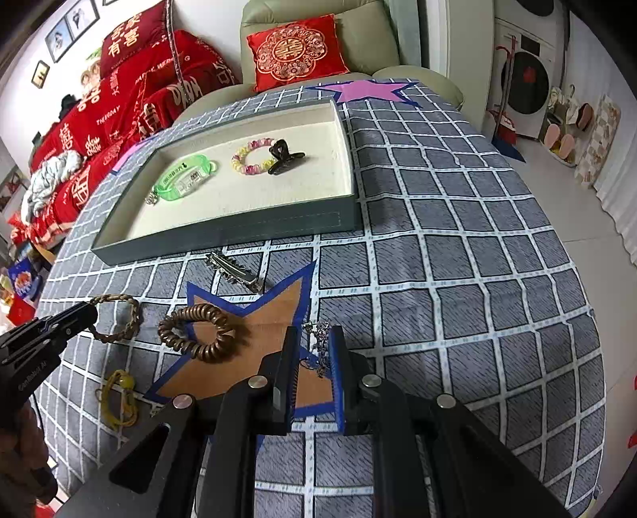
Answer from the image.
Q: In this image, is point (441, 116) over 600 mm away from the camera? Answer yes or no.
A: no
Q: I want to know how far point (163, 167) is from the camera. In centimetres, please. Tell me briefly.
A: The depth of point (163, 167) is 32.2 cm.
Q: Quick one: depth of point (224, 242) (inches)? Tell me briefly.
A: Looking through the camera, point (224, 242) is about 7.6 in away.
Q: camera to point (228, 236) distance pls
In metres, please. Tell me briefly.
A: The z-distance from the camera to point (228, 236) is 0.188 m.
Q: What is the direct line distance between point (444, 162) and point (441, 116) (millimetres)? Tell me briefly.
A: The segment joining point (444, 162) and point (441, 116) has a length of 142 mm.
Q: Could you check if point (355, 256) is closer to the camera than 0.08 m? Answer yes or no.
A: no
